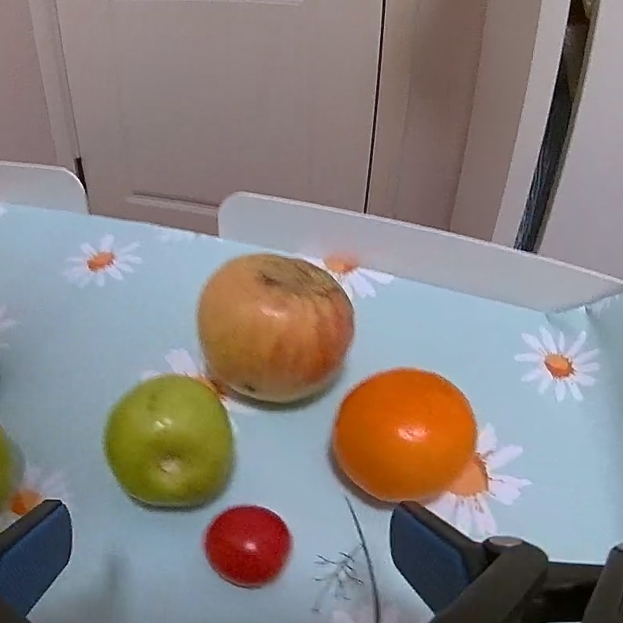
I'm about to grab the small red fruit at (247, 544). How wide is it? 0.033m.
Work out how far the big yellow-red apple at (276, 329) is from the camera's viewpoint. 0.245m.
